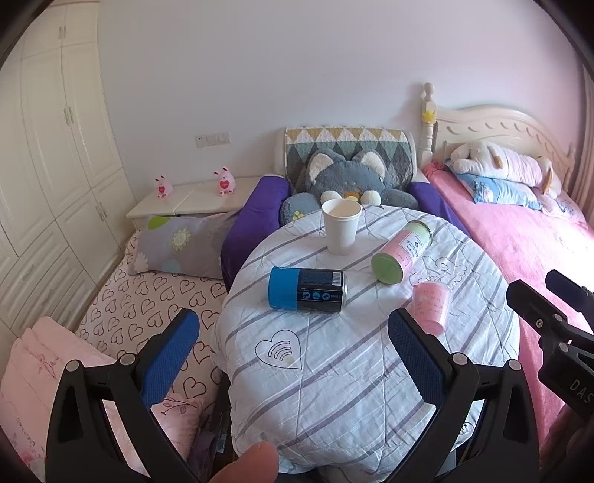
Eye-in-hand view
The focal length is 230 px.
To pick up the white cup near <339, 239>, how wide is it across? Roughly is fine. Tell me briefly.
Just about 6 cm.
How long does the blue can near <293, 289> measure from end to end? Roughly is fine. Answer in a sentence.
I make the blue can near <293, 289> about 11 cm.
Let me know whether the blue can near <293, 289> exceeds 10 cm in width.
nope
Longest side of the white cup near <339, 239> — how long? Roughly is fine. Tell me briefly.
11 cm, roughly.
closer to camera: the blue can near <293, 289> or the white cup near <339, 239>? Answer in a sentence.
The blue can is closer to the camera.
